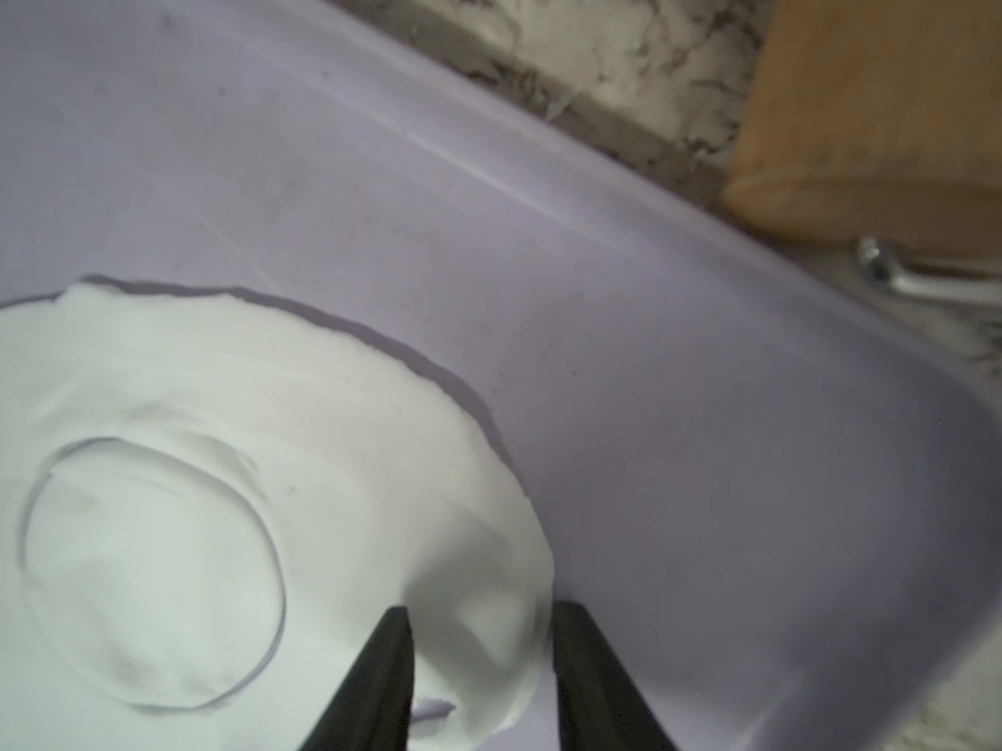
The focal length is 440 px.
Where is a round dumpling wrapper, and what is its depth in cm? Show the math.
Pixel: (149, 573)
Edges: (28, 512), (269, 648)
Size in the image = √((269 - 28)² + (648 - 512)²) = 277 px
True size ≈ 6.3 cm
Depth = focal length × true size / size in the image = 440 × 6.3 / 277 = 10.0 cm
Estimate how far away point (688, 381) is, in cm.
8.3
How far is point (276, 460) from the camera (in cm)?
9.4
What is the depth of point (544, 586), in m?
0.095
